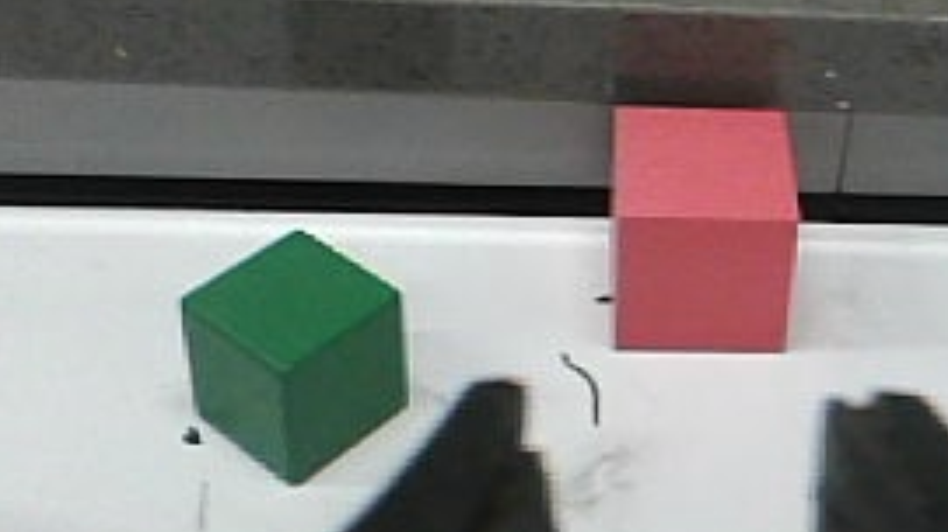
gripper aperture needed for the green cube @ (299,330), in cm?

About 7.2 centimetres.

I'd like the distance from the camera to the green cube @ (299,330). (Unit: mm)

About 510 millimetres.

